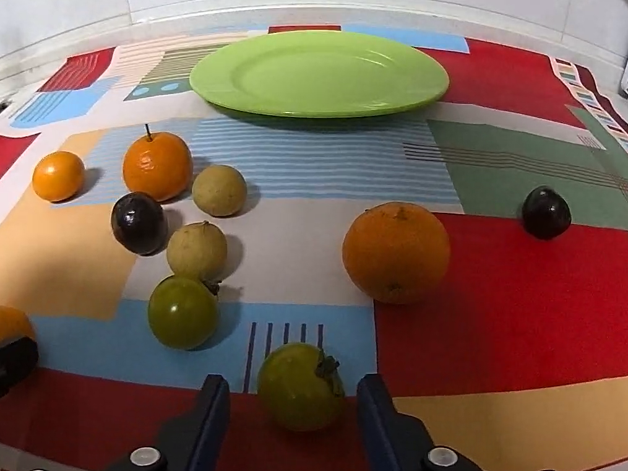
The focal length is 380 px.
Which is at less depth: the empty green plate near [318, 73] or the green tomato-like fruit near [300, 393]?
green tomato-like fruit
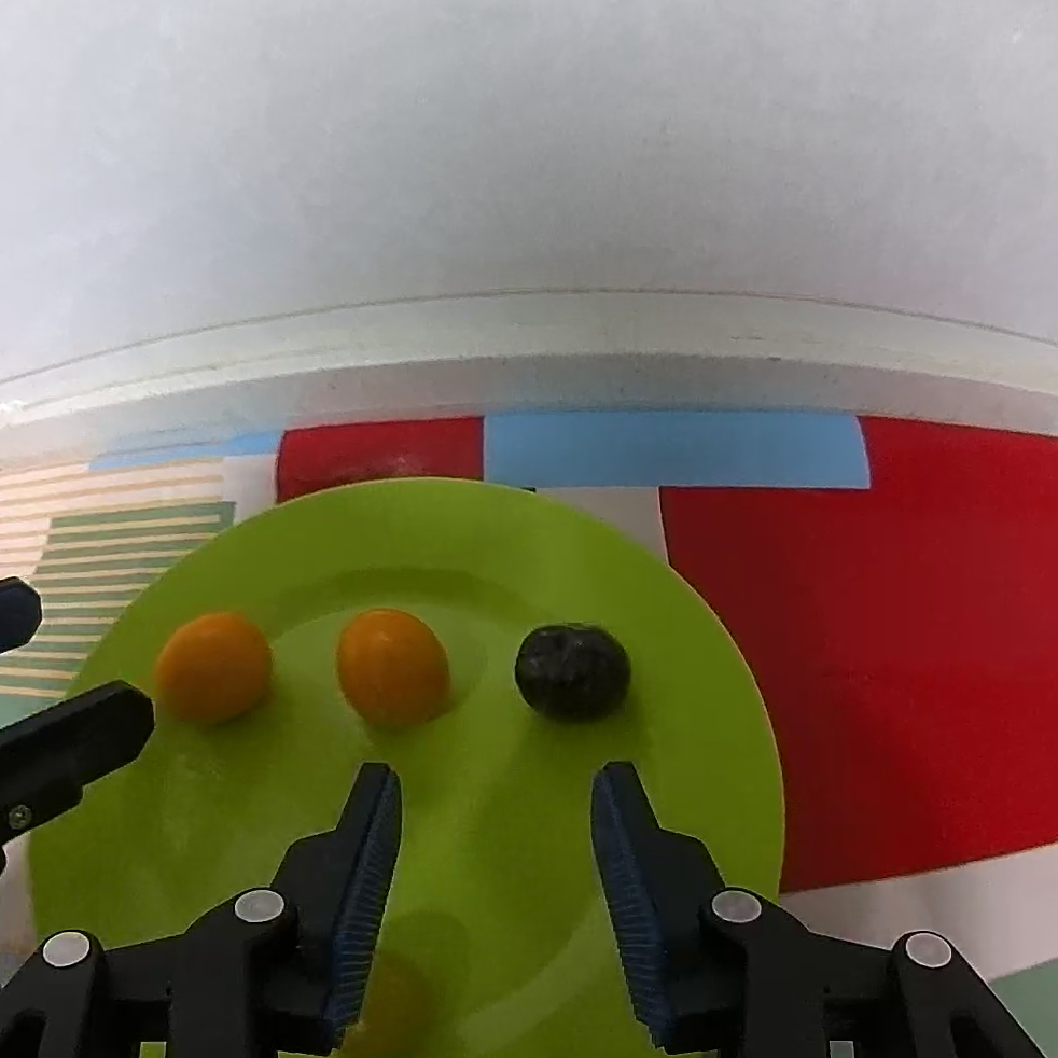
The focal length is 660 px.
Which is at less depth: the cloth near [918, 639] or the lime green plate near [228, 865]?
lime green plate
